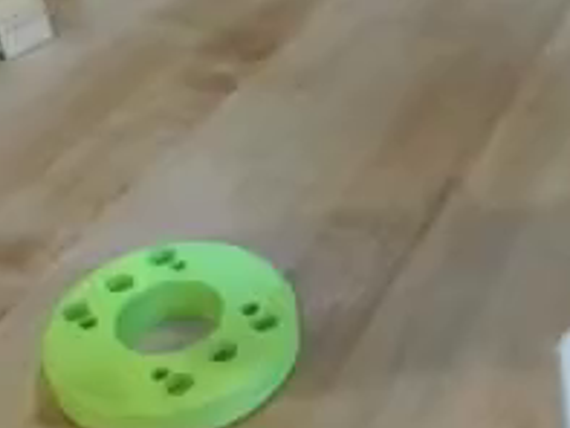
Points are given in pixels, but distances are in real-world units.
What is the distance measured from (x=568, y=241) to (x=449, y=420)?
0.359 feet

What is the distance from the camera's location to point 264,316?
0.395 metres

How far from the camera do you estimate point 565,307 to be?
1.321ft

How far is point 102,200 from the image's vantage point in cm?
49.5

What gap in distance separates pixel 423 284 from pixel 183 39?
24.5cm

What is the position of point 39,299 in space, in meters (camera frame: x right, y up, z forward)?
(-0.093, -0.033, 0.446)

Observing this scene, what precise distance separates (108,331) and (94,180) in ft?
0.411

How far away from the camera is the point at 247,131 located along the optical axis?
527mm

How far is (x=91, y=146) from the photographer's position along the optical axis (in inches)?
20.86

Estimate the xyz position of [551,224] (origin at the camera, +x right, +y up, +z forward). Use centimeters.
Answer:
(11.4, -0.5, 44.4)

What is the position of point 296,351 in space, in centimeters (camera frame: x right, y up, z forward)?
(0.5, -5.0, 39.5)

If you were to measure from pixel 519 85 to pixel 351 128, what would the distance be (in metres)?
0.093

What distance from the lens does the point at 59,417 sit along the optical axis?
0.395 meters

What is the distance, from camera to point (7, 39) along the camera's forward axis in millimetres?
599

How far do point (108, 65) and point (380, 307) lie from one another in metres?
0.246

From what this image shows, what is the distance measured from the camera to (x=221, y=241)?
462 mm

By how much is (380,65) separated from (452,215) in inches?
5.41

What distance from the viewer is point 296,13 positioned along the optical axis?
618 millimetres
